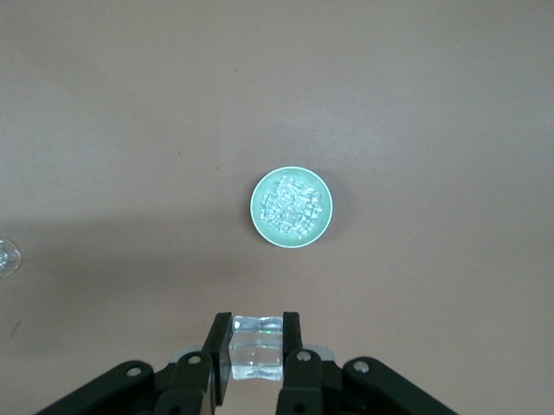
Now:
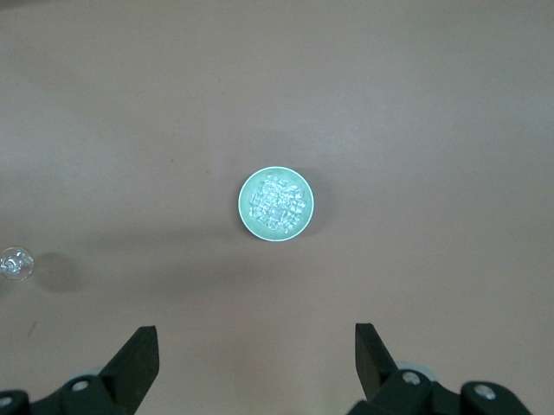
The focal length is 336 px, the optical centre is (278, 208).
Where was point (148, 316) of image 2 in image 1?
[144, 321]
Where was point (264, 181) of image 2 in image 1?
[279, 182]
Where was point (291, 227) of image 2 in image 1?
[305, 233]
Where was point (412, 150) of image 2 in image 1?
[439, 156]
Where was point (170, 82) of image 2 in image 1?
[181, 67]
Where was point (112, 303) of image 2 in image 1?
[106, 305]
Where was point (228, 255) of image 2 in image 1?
[234, 259]
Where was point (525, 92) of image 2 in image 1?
out of view
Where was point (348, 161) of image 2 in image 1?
[370, 164]
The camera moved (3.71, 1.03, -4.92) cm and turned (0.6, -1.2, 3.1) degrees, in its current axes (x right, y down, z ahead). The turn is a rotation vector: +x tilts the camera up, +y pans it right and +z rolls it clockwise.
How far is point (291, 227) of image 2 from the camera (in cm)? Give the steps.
In image 1: (305, 233)
Lens distortion: small
With the camera's turn undone = (305, 233) rotated by (-0.6, 1.2, -3.1) degrees = (314, 235)
Shift in x = 314 - 291 = 23 px
Pixels from centre = 314 - 278 = 36 px
Depth = (focal length * move right - pixels from centre * move ahead) / shift = (336 * 3.71 - 36 * (-4.92)) / 23 = (1246.56 - (-177.12)) / 23 = 1423.68 / 23 = 61.9 cm
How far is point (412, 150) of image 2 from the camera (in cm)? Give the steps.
In image 1: (439, 156)
Lens distortion: small
With the camera's turn undone = (439, 156) rotated by (-0.6, 1.2, -3.1) degrees = (444, 150)
Shift in x = 444 - 412 = 32 px
Pixels from centre = 444 - 278 = 166 px
Depth = (focal length * move right - pixels from centre * move ahead) / shift = (336 * 3.71 - 166 * (-4.92)) / 32 = (1246.56 - (-816.72)) / 32 = 2063.28 / 32 = 64.5 cm
